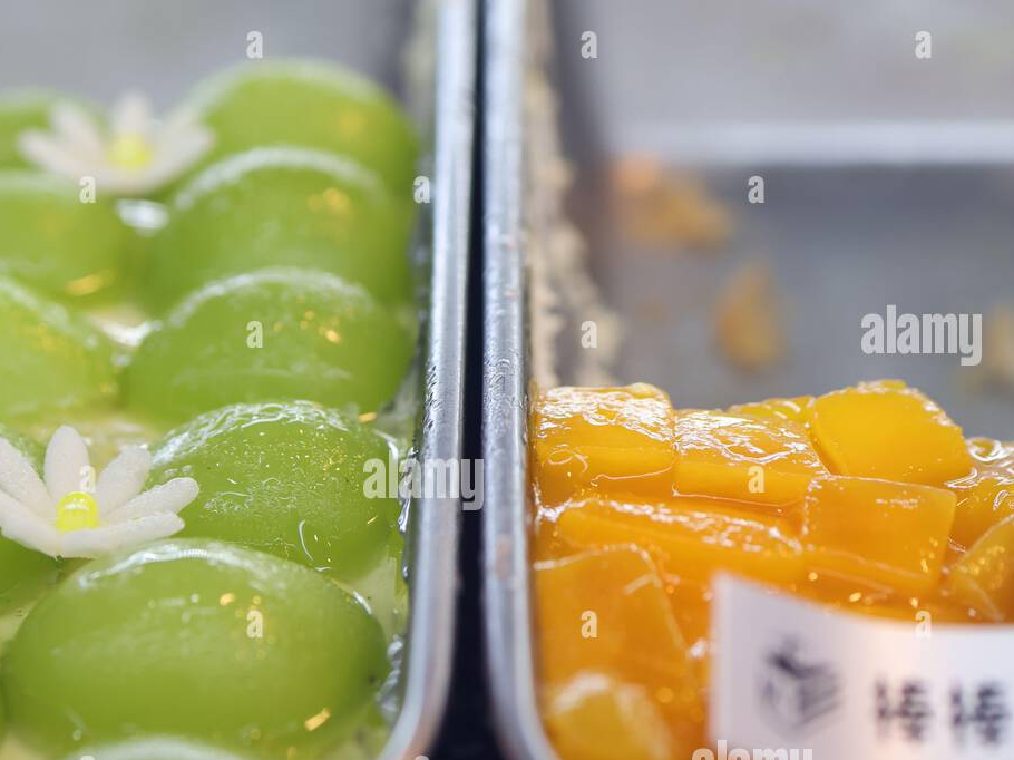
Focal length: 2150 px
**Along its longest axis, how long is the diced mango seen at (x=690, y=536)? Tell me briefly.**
Measured end to end, the diced mango seen at (x=690, y=536) is approximately 1.7 cm.

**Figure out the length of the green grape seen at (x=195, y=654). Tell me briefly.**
The object referred to as the green grape seen at (x=195, y=654) is roughly 2.6 cm long.

